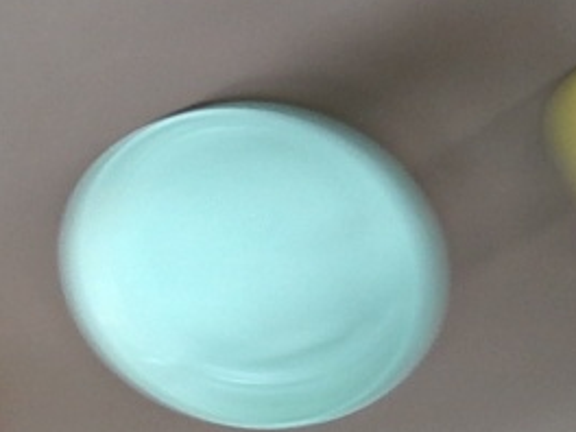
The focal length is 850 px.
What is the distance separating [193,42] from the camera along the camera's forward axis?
0.43m

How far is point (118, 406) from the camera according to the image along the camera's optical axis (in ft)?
1.78

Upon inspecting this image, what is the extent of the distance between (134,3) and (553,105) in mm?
211

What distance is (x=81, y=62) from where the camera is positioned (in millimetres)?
439

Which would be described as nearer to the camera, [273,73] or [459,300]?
[273,73]

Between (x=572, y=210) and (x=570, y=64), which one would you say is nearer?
(x=570, y=64)

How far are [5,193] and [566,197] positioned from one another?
1.004 feet

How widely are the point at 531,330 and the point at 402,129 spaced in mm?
136

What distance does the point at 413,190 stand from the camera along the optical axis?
1.478 ft

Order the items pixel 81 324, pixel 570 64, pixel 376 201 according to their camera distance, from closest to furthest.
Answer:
pixel 570 64, pixel 376 201, pixel 81 324

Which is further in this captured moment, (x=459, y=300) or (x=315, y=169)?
(x=459, y=300)

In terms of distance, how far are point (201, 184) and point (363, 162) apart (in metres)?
0.09

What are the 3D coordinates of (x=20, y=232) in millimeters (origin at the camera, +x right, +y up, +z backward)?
(-160, -10, -492)

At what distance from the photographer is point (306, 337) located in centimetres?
49.5

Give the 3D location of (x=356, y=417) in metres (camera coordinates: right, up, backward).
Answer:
(0.040, -0.121, -0.523)

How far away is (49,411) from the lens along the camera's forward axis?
1.817 feet

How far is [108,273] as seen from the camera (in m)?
0.49

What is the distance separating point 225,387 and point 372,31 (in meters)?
0.23

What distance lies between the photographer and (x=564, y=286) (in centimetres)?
46.6

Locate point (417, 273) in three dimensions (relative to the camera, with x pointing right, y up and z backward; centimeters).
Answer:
(6.6, -3.0, -45.4)

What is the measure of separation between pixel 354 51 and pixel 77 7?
14.4cm

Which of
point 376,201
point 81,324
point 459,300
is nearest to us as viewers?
point 376,201

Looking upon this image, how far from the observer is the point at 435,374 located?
1.645 feet
